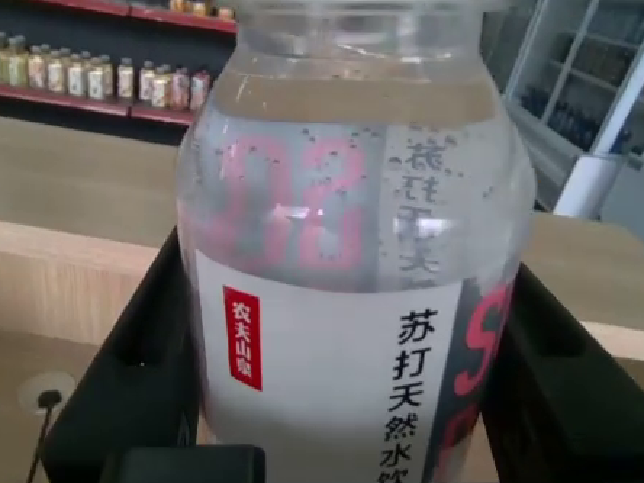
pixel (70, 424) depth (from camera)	0.068m.
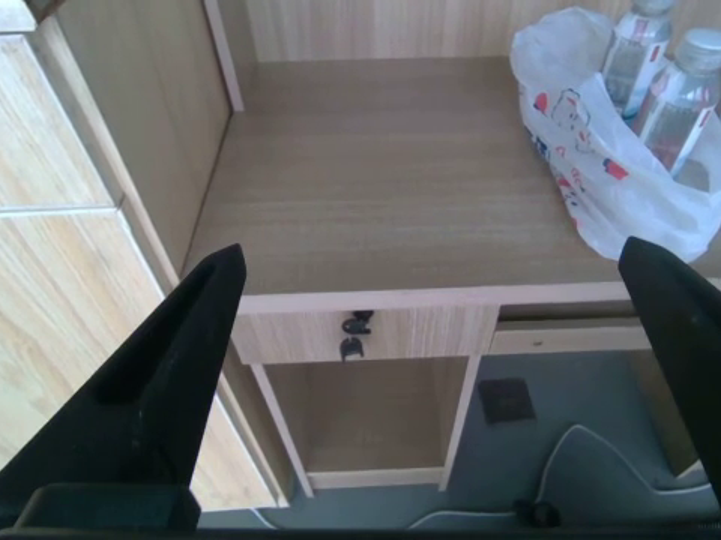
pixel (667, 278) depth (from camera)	0.106m.
